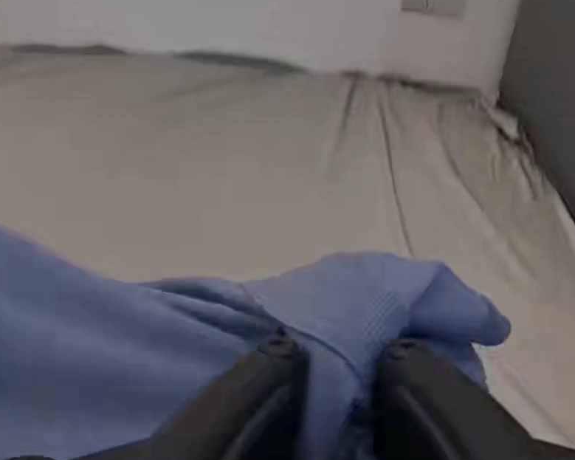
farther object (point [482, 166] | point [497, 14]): point [497, 14]
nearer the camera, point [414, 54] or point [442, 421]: point [442, 421]
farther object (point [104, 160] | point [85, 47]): point [85, 47]
